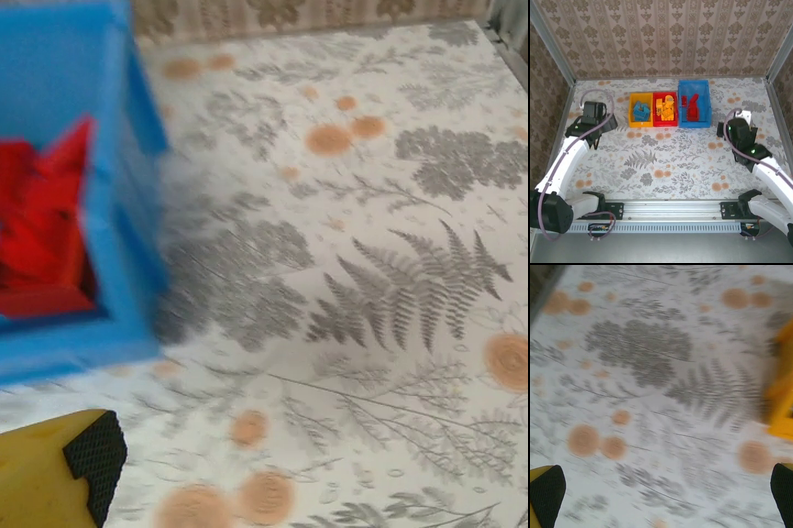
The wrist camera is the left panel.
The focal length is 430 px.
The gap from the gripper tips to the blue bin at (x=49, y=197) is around 30 centimeters.
